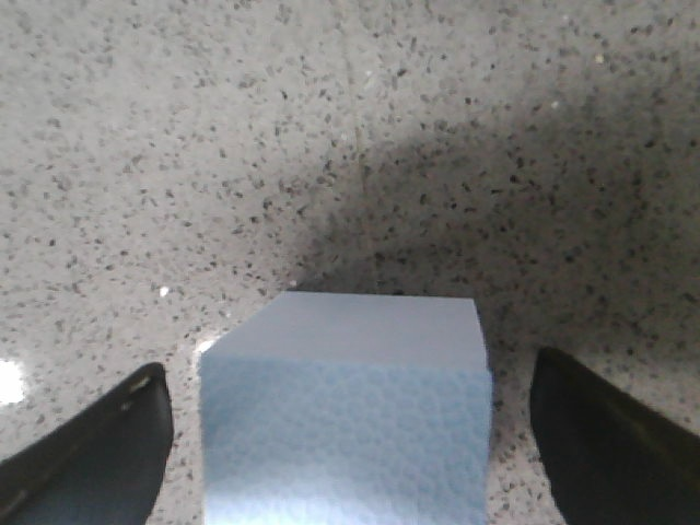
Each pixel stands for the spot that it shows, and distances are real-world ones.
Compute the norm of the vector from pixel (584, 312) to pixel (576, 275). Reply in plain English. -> Roughly 1.1 centimeters.
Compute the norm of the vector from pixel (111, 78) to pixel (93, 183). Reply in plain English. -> Roughly 3.5 centimeters.
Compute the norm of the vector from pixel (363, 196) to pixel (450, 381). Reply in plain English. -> Roughly 7.5 centimeters.
